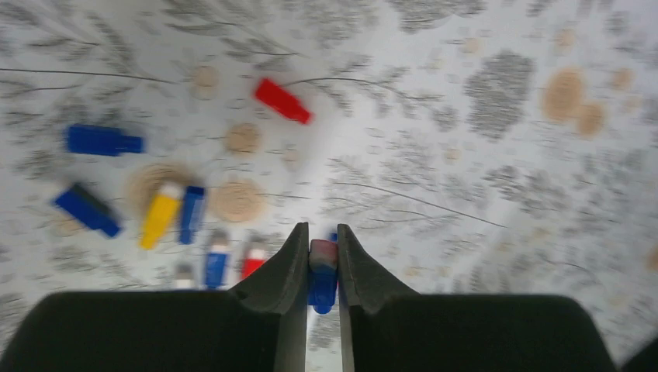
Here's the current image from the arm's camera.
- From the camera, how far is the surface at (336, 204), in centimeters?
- 22.6 cm
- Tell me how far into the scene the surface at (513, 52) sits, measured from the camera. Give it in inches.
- 8.9 in
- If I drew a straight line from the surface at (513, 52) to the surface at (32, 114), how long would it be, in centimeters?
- 28.3 cm
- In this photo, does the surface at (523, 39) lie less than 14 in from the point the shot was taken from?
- Yep
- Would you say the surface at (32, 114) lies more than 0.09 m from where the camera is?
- Yep
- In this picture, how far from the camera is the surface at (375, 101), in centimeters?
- 20.9 cm
